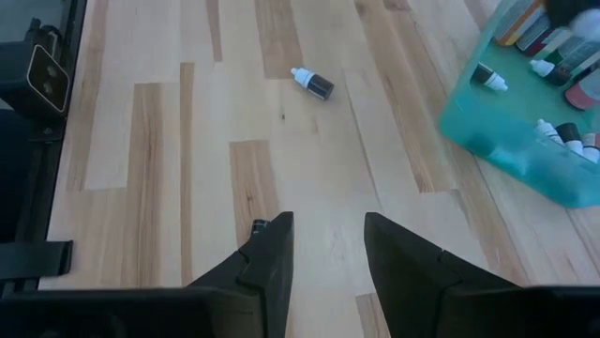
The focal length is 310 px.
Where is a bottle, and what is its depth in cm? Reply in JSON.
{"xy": [311, 81], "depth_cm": 31.6}
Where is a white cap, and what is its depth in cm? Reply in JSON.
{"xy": [542, 67], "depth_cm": 38.5}
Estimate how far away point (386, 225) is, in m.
0.091
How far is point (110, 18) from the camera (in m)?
0.332
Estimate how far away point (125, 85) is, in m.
0.299
